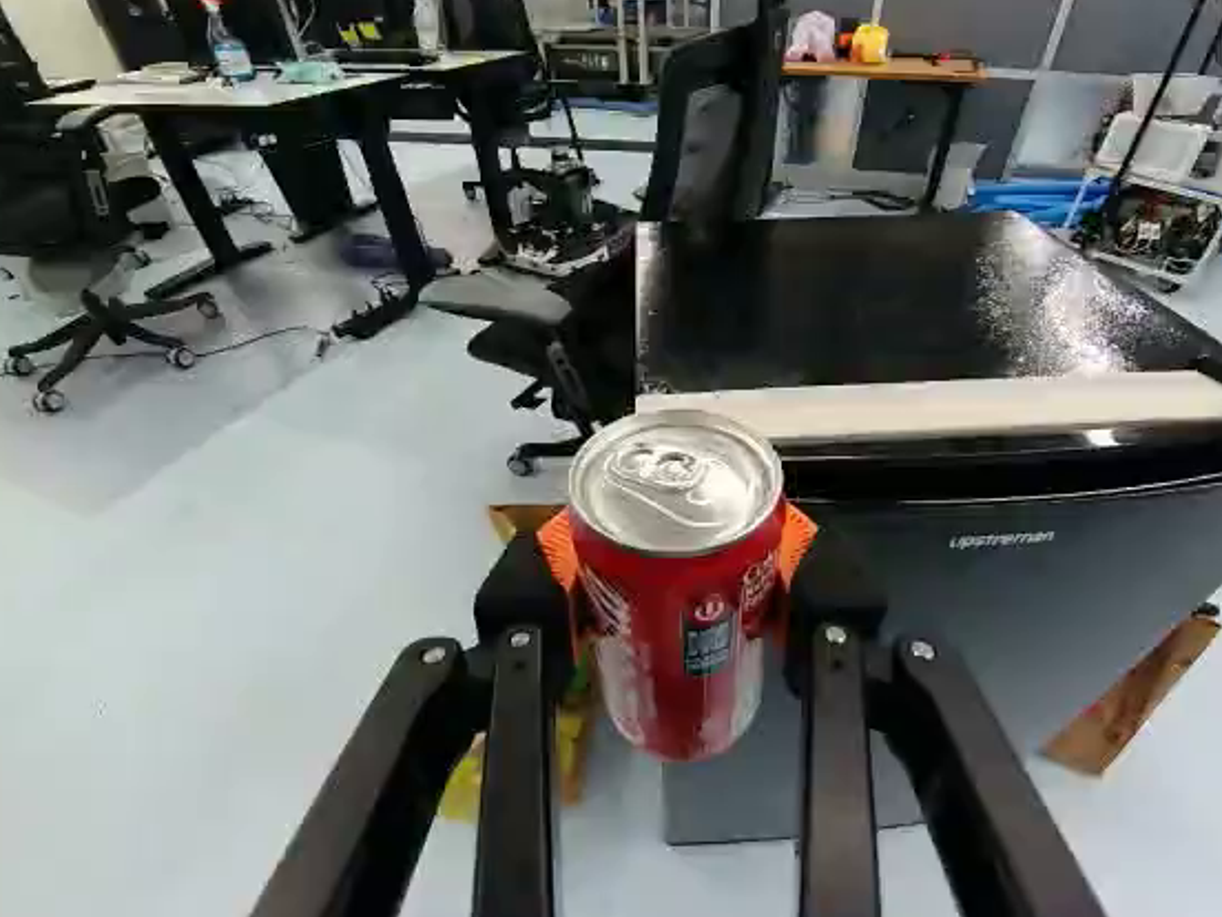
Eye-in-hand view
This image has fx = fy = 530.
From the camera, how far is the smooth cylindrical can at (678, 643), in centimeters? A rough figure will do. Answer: 14cm
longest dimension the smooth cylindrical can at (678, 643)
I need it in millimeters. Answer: 110mm
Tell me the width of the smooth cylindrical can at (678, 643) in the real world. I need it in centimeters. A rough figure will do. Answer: 5cm
